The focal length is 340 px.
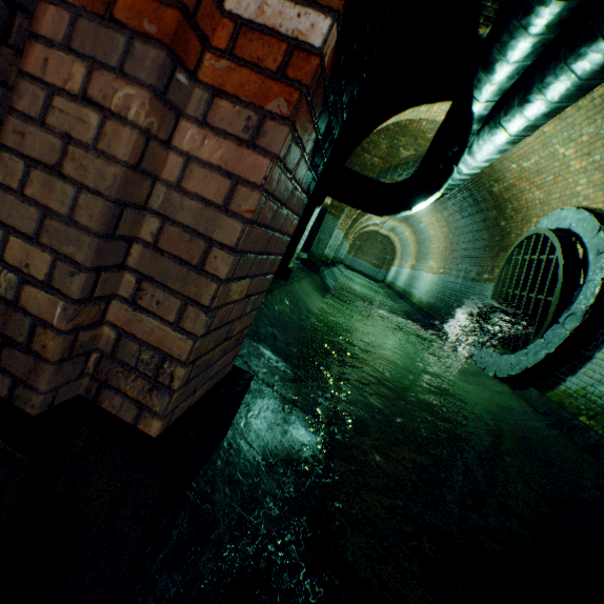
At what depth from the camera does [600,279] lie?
491cm

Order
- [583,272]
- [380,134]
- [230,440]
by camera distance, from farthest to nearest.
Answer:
[380,134] > [583,272] > [230,440]

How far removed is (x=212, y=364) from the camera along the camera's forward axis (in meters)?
1.29

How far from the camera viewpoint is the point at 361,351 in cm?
577

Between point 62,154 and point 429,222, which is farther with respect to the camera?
point 429,222

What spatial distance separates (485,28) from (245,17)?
16.0 ft

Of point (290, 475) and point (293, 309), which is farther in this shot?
point (293, 309)

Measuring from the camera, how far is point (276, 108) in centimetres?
88

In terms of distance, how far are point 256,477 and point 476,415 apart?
4.06m

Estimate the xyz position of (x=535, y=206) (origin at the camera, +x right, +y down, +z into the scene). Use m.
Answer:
(5.12, -2.10, 7.46)

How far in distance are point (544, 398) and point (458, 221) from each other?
8963mm

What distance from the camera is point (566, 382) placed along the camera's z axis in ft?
16.6

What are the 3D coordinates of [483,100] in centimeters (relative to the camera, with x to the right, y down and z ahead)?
(267, -297, 494)

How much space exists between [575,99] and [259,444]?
478cm

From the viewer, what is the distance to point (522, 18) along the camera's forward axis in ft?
11.3

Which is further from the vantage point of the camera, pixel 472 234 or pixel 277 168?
pixel 472 234

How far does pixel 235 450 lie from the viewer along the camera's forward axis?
1.79 metres

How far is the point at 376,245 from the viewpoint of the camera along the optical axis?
34973 millimetres

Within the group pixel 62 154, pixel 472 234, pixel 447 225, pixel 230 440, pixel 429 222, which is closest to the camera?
pixel 62 154

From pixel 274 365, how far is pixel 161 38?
256 centimetres

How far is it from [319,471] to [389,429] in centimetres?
155

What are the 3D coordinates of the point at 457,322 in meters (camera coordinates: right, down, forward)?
(4.64, 0.61, 10.22)

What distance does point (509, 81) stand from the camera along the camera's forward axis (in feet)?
14.4
